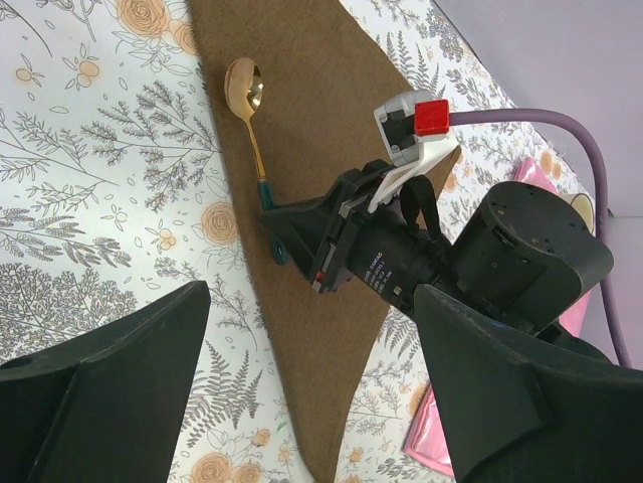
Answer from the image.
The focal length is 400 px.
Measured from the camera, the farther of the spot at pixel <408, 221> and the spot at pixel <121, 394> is the spot at pixel <408, 221>.
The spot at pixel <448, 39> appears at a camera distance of 511mm.
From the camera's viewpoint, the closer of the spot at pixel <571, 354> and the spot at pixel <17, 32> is the spot at pixel <571, 354>.
